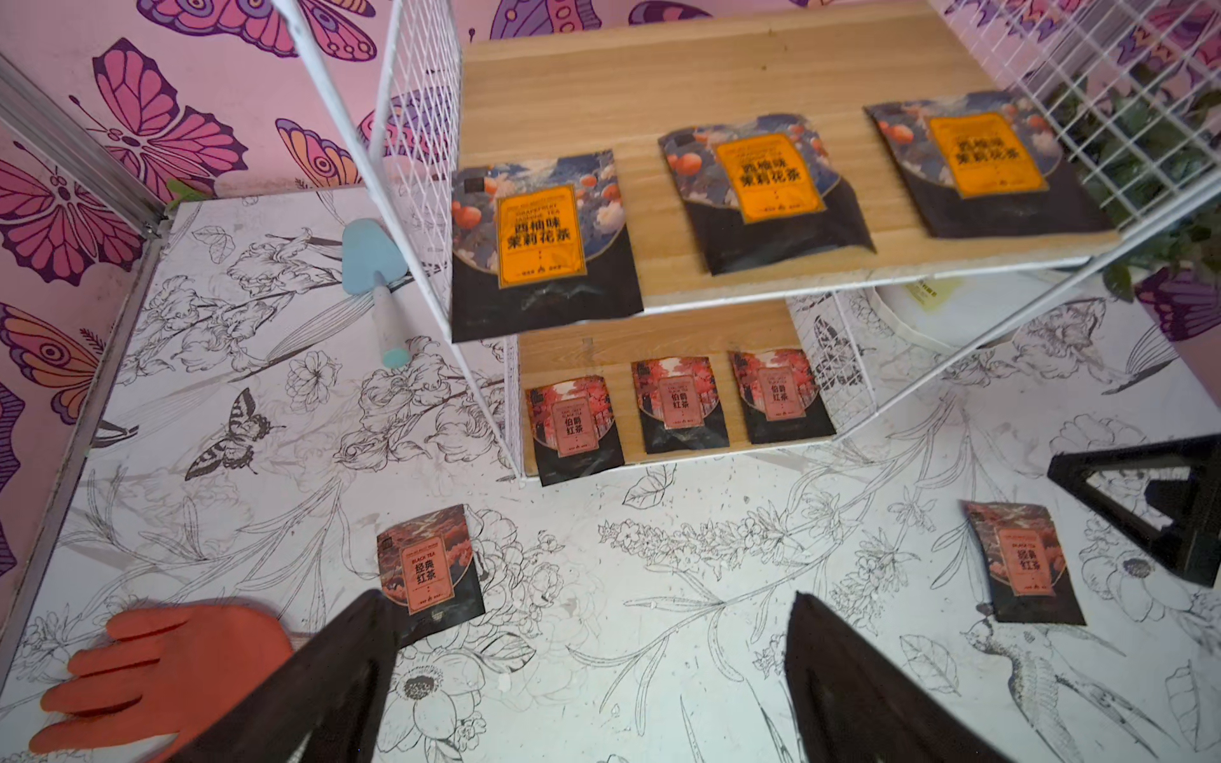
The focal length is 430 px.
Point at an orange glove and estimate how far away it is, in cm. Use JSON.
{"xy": [166, 666], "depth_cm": 32.4}
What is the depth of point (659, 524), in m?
0.376
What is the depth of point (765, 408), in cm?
39.9
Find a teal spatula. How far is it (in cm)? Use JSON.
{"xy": [369, 258], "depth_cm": 48.9}
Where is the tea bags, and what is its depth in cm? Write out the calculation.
Position in the image: (767, 185)
Endpoints: (684, 204), (843, 178)
Size in the image = √((843 − 684)² + (204 − 178)²) = 161 px
Real size ≈ 7.4 cm
Depth = focal length × real size ÷ size in the image = 430 × 7.4 ÷ 161 = 19.8 cm
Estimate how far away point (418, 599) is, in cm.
35.0
